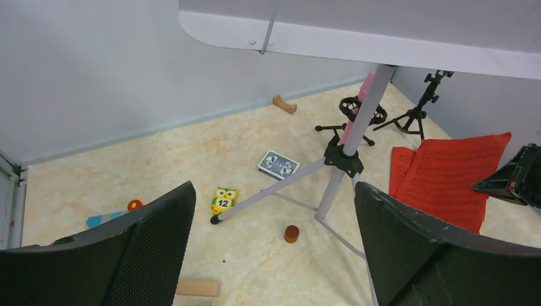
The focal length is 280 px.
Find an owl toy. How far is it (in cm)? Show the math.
Location: (224, 201)
Opposite edges: (222, 212), (225, 188)
Size in pixels = sqrt((225 - 222)**2 + (212 - 188)**2) = 24 px
Physical size ~ 5.7 cm
Distance = focal length * physical size / size in pixels = 280 * 5.7 / 24 = 66.5 cm
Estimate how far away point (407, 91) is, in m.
1.015
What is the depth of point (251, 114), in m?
0.825
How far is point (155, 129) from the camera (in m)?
0.761
